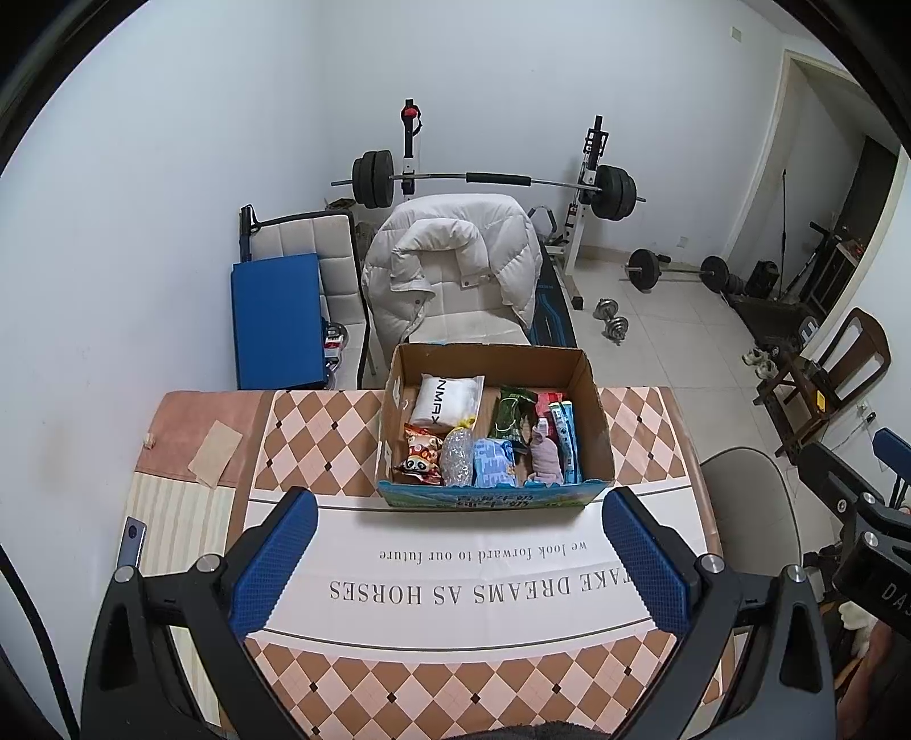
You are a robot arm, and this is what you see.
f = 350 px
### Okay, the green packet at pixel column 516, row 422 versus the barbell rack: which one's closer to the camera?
The green packet

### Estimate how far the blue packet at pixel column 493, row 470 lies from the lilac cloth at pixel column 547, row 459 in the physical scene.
About 9.2 cm

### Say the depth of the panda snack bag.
About 53.3 cm

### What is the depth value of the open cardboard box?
About 52.8 cm

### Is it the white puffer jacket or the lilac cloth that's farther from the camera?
The white puffer jacket

